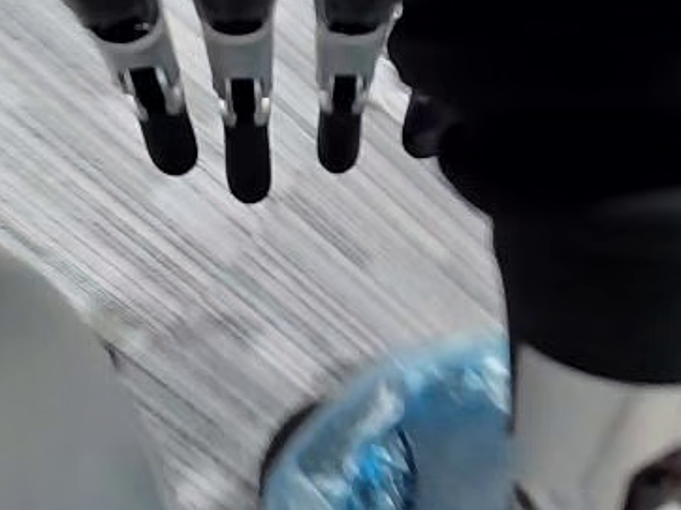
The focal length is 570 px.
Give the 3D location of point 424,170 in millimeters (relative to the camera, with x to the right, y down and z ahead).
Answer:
(98, -99, 690)

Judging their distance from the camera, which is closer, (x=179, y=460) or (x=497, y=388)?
(x=497, y=388)

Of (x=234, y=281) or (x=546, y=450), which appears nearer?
(x=546, y=450)

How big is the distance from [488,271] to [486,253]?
23 millimetres

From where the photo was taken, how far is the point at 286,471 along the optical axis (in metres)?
0.358

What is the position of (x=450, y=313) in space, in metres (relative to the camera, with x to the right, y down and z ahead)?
(0.125, 0.068, 0.657)

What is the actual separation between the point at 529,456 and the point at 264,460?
512 mm

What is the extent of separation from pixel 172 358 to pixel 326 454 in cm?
24.4

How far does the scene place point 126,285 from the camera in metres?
0.537

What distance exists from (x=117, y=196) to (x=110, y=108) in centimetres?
9.4

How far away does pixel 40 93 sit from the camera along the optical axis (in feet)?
1.814

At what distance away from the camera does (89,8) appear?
0.314 ft

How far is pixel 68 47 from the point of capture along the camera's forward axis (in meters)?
0.574

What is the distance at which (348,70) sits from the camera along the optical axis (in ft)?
0.481

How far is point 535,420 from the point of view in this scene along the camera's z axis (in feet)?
0.229

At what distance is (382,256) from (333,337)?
110 millimetres

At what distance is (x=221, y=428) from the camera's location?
0.537 m

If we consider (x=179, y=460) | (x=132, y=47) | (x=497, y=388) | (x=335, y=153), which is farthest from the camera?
(x=179, y=460)

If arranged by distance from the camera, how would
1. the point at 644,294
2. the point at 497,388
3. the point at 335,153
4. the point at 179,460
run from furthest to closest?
the point at 179,460
the point at 497,388
the point at 335,153
the point at 644,294

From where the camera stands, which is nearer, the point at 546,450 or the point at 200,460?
the point at 546,450

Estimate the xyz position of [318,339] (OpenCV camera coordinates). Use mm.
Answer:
(-23, 90, 593)

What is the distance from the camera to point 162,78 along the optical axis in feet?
0.479

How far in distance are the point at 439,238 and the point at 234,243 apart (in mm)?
242
